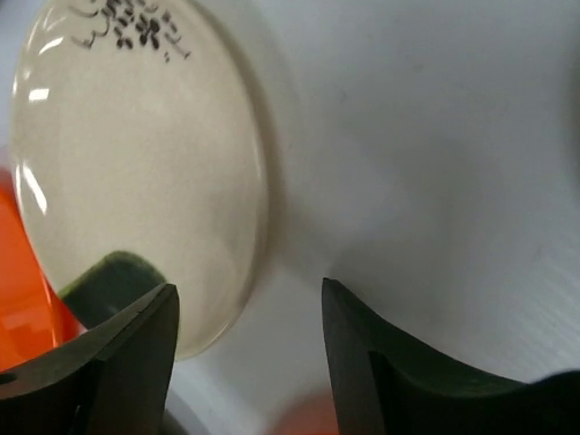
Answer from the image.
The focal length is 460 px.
The range from the camera to pixel [511, 298] is twelve centimetres.
Checking pixel [318, 346] against pixel [338, 53], the farther from the camera turns out to be pixel [318, 346].
Relative to the camera, pixel [431, 210] is deeper than pixel [108, 407] by five centimetres.
Of pixel [141, 361] and pixel [427, 244], the shallower in depth is pixel [141, 361].
Measured point to point, pixel [338, 53] and pixel [108, 407] are eleven centimetres apart.
